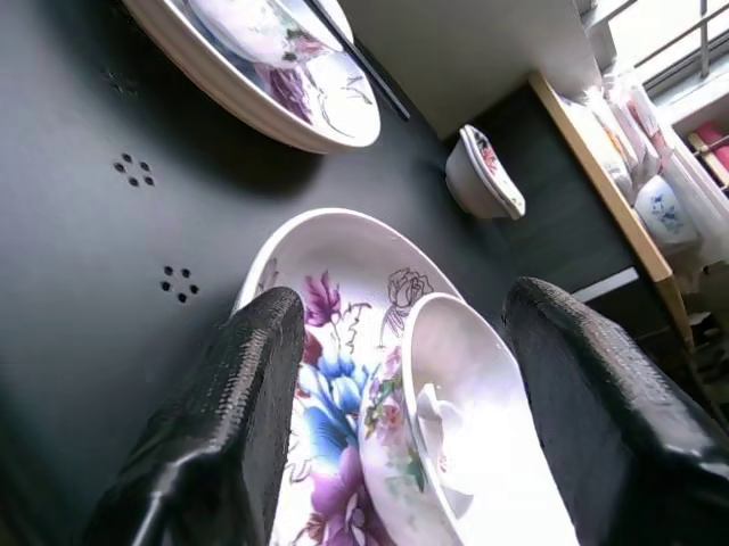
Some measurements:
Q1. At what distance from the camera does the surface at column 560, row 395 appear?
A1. The surface at column 560, row 395 appears at a camera distance of 75 millimetres.

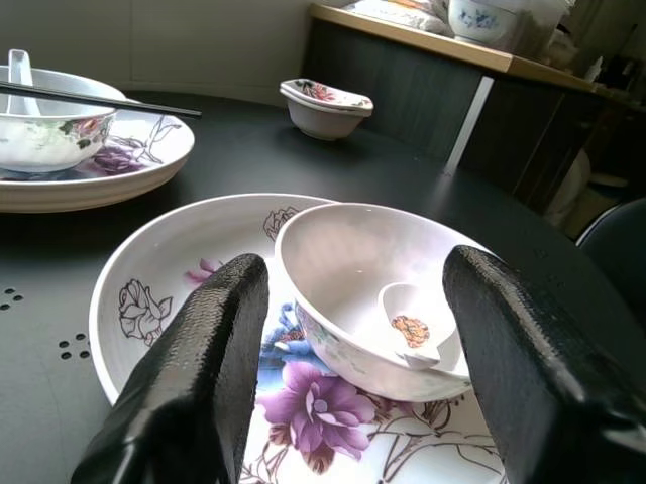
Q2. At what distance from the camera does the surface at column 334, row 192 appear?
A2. The surface at column 334, row 192 appears at a camera distance of 401 millimetres.

